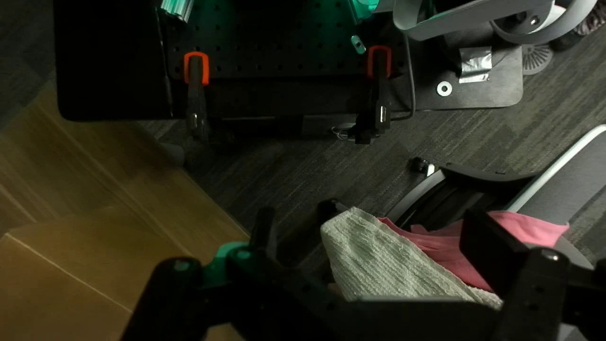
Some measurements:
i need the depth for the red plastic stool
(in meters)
I can't tell, because I don't see any red plastic stool.
